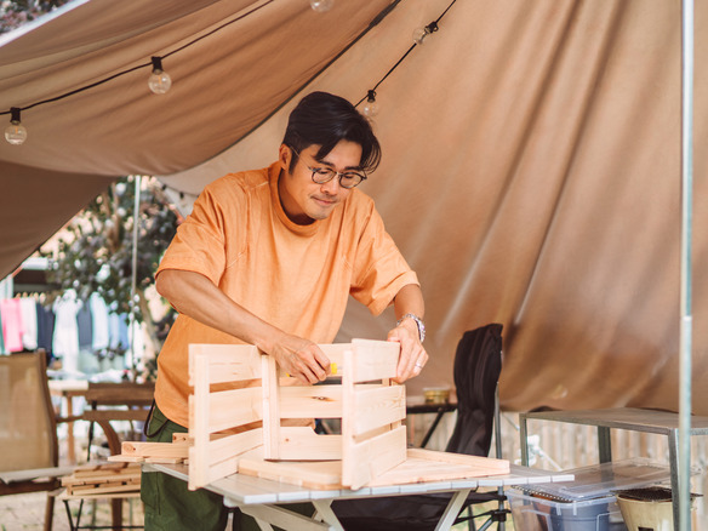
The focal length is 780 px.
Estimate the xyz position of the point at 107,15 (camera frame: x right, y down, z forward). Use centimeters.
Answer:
(-54, -55, 172)

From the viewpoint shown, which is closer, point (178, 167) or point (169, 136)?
point (169, 136)

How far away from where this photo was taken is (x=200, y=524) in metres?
1.79

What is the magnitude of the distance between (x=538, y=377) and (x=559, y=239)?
2.98 feet

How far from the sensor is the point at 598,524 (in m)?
2.37

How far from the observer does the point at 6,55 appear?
5.83ft

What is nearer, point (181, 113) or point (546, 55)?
point (546, 55)

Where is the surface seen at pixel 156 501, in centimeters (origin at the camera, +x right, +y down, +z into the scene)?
(-45, 54, 179)

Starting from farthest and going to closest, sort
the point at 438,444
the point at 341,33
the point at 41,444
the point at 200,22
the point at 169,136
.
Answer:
the point at 438,444, the point at 41,444, the point at 169,136, the point at 341,33, the point at 200,22

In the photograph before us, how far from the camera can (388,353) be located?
1487 mm

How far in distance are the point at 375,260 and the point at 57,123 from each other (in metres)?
1.52

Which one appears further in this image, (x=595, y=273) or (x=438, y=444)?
(x=438, y=444)

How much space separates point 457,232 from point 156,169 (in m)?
1.83

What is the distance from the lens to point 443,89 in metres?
2.68

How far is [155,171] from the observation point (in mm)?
4234

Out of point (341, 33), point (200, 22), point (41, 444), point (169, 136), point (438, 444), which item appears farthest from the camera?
point (438, 444)

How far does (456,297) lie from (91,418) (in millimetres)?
1725

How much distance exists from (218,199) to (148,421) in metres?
0.62

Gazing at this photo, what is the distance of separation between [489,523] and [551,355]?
1.11 meters

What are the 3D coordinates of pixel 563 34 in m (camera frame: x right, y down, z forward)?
(0.62, -0.68, 2.30)

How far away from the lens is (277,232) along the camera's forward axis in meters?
1.86

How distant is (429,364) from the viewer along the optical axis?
4022 mm

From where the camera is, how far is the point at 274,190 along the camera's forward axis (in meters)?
1.90
